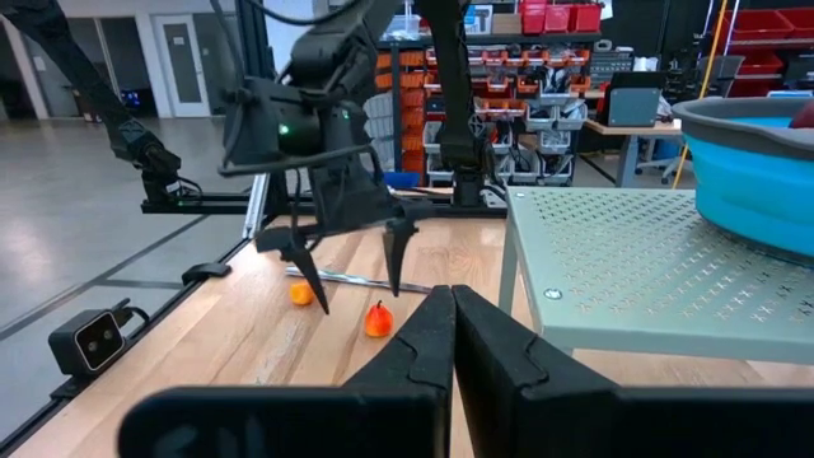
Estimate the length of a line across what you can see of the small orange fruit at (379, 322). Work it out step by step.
Real size ≈ 3.6 cm
Edge pixels: (379, 300), (379, 336)
Apparent size = 336 − 300 = 36 px
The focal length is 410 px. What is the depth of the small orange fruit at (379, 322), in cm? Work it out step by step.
Distance from the camera = focal length × real size / apparent size = 410 × 3.6 / 36 = 41.0 cm
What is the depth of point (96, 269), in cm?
233.7
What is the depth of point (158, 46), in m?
4.60
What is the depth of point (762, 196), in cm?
23.2
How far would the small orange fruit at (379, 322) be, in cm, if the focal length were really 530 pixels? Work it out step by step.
Distance from the camera = focal length × real size / apparent size = 530 × 3.6 / 36 = 53.0 cm
